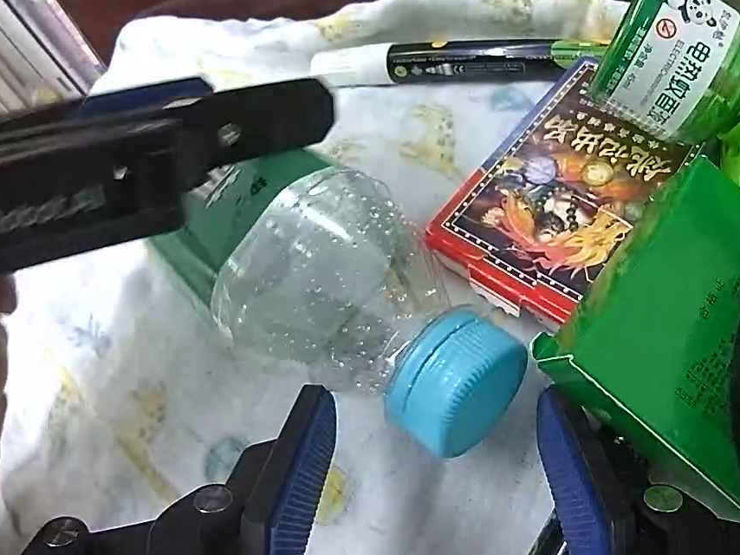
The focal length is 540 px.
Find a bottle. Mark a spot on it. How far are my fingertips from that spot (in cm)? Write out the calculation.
Where the fingertips would meet: at (439, 406), depth ≈ 12.9 cm
Bottle: at (331, 282), depth ≈ 10.9 cm
Ahead = object depth - fingertip depth = 10.9 - 12.9 = -2.0 cm
Right of the fingertips ≈ -2.2 cm
Down from the fingertips ≈ -3.2 cm
Distance = √(ahead² + right² + down²) = √((-2.0)² + (-2.2)² + (-3.2)²) = 4.4 cm
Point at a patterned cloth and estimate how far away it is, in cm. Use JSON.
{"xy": [133, 408], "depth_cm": 16.1}
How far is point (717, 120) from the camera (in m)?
0.107
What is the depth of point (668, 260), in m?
0.096
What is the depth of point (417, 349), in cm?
10.7
